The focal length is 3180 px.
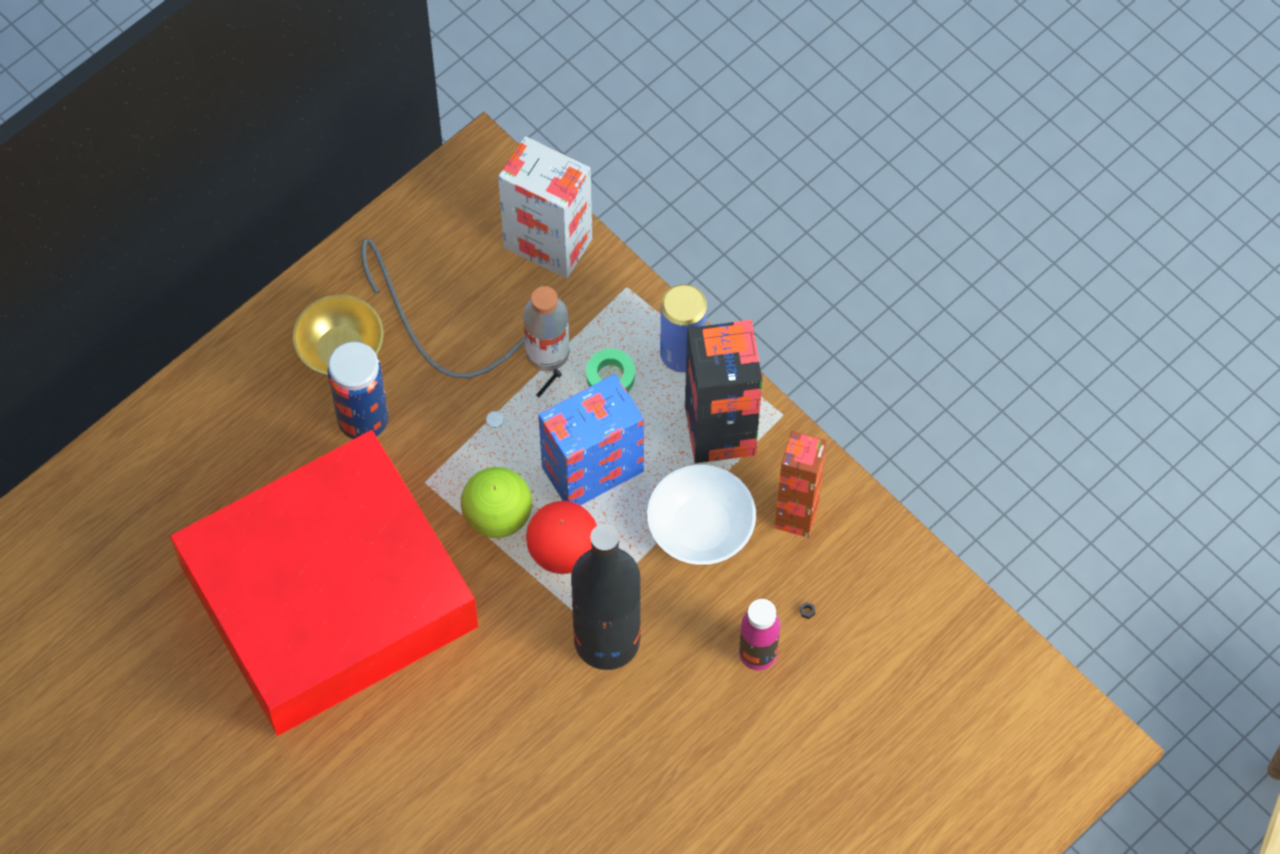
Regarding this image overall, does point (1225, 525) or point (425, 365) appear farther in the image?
point (1225, 525)

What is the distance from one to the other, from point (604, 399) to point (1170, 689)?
1165 mm

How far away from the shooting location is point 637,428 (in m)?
3.605

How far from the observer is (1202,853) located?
4.284 metres

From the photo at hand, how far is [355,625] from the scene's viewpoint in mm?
3551

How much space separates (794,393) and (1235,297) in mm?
664

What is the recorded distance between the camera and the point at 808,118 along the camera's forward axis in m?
4.760

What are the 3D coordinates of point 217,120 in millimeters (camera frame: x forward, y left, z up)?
(3690, 490, 355)

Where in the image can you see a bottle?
[606,602]

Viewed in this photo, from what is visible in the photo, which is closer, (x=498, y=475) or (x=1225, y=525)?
(x=498, y=475)

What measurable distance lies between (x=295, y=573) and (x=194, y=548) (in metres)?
0.119

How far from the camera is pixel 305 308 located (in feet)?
12.381

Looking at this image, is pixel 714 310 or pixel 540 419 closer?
pixel 540 419

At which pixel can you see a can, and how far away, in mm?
[676, 321], 3661 mm

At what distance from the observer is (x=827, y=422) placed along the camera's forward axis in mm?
4550

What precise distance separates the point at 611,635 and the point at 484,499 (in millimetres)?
233

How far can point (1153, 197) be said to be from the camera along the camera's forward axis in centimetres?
470.5

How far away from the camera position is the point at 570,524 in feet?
11.859

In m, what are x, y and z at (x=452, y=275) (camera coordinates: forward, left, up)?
(3.835, 0.226, 0.182)
